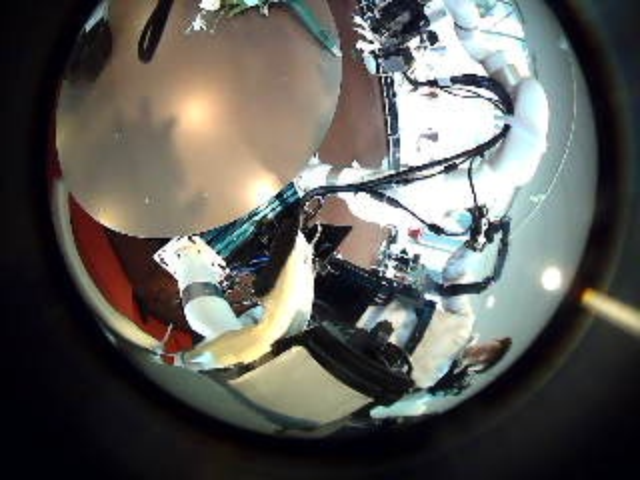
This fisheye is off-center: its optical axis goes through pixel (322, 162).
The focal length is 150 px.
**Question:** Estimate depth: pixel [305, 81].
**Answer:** Roughly 39.4 cm.

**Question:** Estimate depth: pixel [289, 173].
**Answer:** Roughly 39.1 cm.

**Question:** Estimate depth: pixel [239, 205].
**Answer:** Roughly 29.7 cm.

